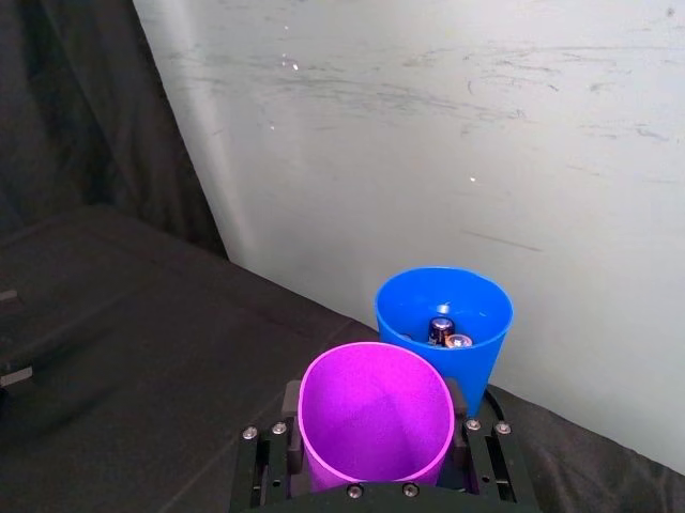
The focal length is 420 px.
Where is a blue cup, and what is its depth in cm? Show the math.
Location: (400, 293)
Edge pixels: (396, 275), (494, 359)
Size in pixels = sqrt((494 - 396)**2 + (359 - 275)**2) = 129 px
Actual size ~ 6.4 cm
Depth = focal length * actual size / size in pixels = 420 * 6.4 / 129 = 20.8 cm
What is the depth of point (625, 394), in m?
0.637
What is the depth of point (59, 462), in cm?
34.4
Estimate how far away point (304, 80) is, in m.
0.707
